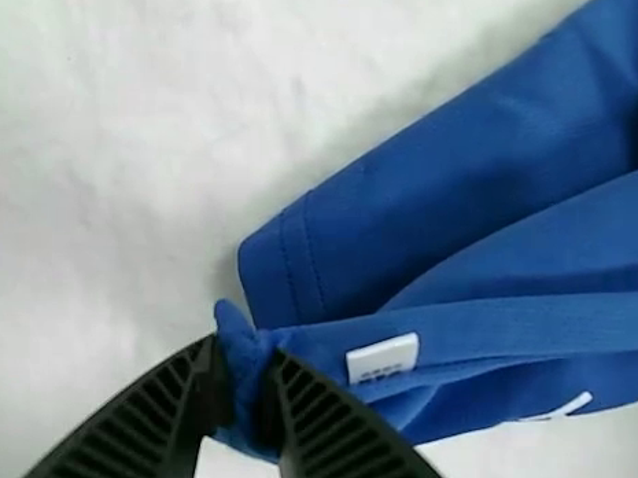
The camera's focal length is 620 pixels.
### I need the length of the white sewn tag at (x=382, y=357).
1.7 centimetres

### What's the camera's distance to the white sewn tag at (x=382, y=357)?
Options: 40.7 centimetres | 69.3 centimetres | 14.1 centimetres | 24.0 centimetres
14.1 centimetres

